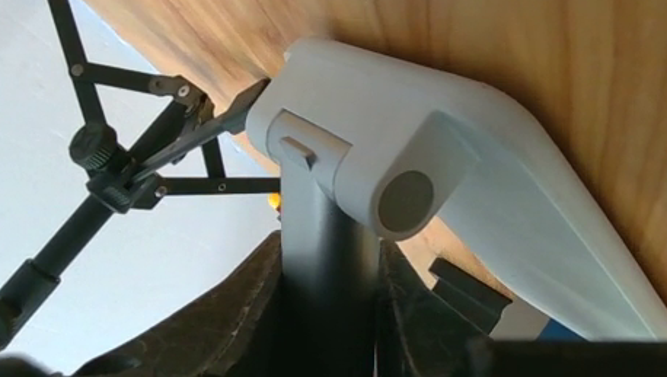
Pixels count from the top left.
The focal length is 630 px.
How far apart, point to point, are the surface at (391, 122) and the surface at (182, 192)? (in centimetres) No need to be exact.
Approximately 25 centimetres
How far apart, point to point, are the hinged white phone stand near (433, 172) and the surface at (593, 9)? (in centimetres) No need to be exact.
Approximately 4 centimetres
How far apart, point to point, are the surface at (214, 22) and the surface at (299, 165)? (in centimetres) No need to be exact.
Approximately 10 centimetres
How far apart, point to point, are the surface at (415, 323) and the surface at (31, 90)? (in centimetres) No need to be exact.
Approximately 40 centimetres
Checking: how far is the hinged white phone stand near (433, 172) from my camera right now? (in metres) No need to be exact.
Approximately 0.09 metres
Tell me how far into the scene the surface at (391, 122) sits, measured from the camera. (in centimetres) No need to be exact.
Approximately 9 centimetres
